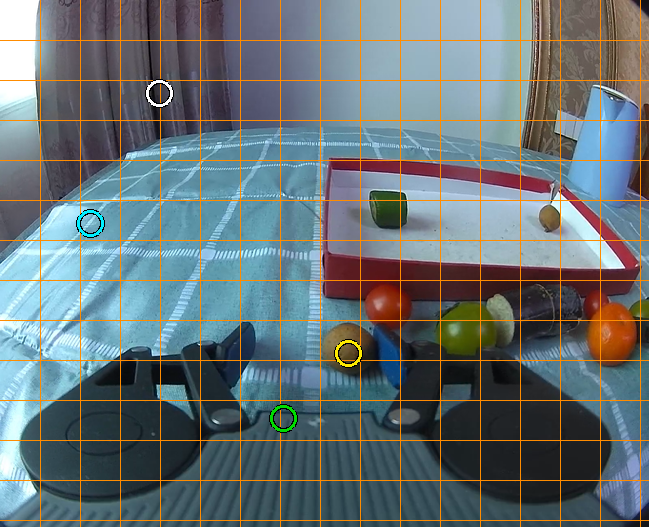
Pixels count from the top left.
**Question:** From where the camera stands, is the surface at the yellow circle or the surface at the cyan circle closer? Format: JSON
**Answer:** {"answer": "surface at the yellow circle"}

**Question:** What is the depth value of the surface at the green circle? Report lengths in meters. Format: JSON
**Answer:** {"answer_m": 0.061}

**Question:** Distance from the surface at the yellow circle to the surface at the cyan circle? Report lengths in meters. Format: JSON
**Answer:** {"answer_m": 0.327}

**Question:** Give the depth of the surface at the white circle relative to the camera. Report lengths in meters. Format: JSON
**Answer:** {"answer_m": 0.803}

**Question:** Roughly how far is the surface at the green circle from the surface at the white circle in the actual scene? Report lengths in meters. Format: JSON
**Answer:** {"answer_m": 1.077}

